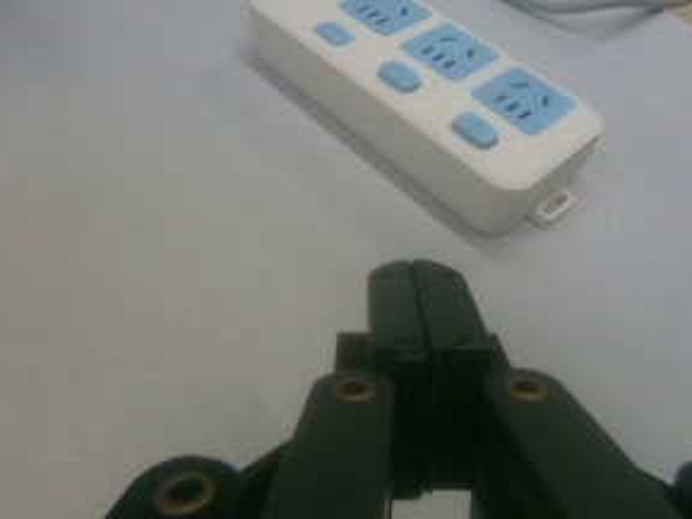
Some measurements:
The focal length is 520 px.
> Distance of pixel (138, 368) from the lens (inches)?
6.8 inches
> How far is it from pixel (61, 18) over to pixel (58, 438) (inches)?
9.0 inches
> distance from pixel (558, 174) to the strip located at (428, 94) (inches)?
2.4 inches
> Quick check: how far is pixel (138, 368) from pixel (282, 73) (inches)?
6.2 inches
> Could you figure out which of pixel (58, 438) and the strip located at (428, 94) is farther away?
the strip located at (428, 94)
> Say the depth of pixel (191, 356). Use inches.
7.0 inches
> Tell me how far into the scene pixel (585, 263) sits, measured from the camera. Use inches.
8.2 inches
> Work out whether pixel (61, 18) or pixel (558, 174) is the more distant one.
pixel (61, 18)
